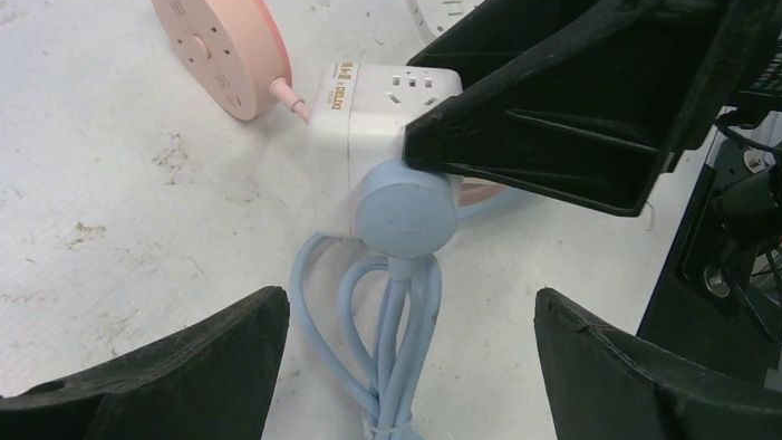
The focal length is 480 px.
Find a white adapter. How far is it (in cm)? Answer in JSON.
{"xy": [374, 96], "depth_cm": 17.9}
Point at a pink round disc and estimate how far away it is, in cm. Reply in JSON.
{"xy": [213, 12], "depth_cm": 25.0}
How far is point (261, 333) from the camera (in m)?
0.128
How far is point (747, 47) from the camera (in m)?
0.124
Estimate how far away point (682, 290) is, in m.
0.421
